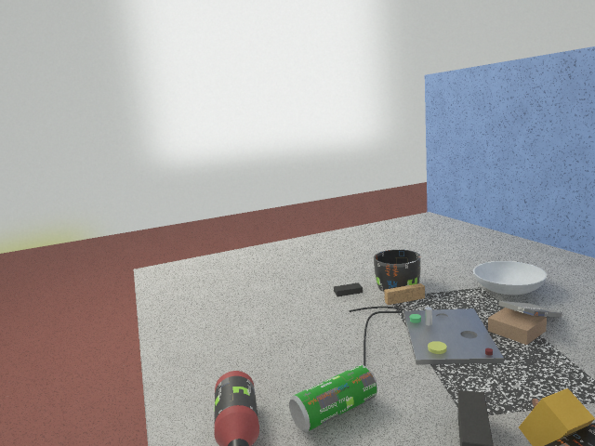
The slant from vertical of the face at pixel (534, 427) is 0°.
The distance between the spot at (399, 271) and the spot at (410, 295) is 6 centimeters.
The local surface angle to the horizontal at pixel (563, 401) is 27°.
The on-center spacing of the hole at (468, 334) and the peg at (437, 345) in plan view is 8 centimeters.
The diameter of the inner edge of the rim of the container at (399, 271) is 11 centimeters.
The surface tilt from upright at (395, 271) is 1°.
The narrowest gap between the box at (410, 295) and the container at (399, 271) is 2 centimeters.
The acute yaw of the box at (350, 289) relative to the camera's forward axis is 81°.
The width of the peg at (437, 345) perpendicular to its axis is 3 centimeters.
